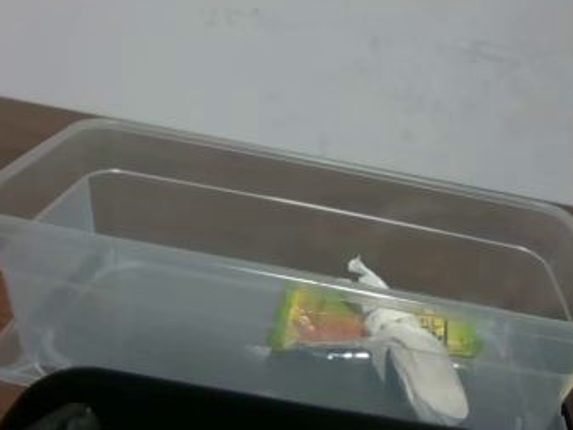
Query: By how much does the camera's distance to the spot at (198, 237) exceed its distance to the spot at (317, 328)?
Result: Roughly 13.5 centimetres farther from the camera.
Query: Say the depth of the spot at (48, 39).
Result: 62.2 centimetres, roughly.
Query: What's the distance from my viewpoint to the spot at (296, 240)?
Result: Roughly 37.9 centimetres from the viewpoint.
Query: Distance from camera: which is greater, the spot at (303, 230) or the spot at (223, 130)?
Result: It's the spot at (223, 130).
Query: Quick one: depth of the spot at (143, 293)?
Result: 26.1 centimetres.
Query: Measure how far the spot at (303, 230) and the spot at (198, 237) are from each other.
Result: roughly 7.4 centimetres
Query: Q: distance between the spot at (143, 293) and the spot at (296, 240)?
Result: ~13.9 centimetres
